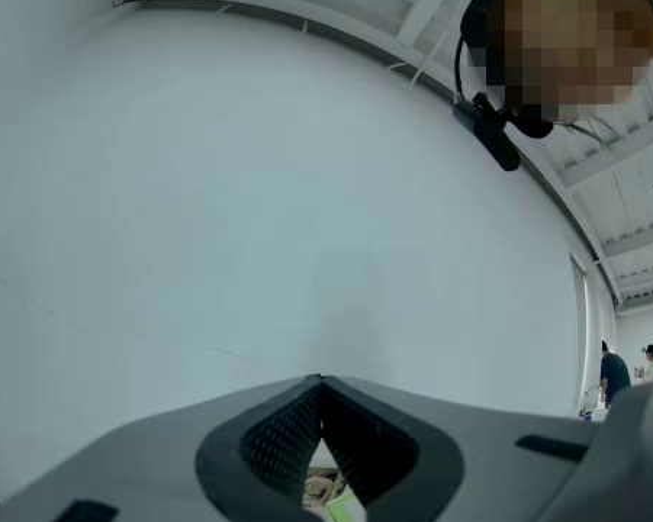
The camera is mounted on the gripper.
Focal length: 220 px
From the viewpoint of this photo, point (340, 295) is 54.7cm away.
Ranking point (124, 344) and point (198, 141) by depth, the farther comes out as point (198, 141).
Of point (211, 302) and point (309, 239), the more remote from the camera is point (309, 239).
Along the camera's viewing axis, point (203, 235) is 47.4cm out.
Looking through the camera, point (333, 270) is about 55.7cm away.
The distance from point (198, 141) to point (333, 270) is 52.8cm.
